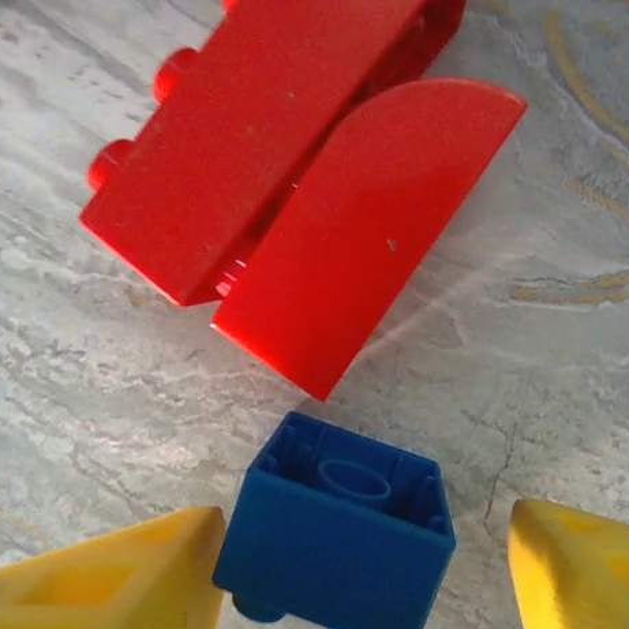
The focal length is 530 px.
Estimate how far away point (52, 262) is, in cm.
10.5
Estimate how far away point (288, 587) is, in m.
0.073
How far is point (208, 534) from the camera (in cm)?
8.2
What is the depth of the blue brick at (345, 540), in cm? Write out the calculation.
Actual size ~ 3.0 cm
Opposite edges: (236, 501), (443, 576)
Apparent size = sqrt((443 - 236)**2 + (576 - 501)**2) = 220 px
Depth = focal length * actual size / apparent size = 530 * 3.0 / 220 = 7.2 cm
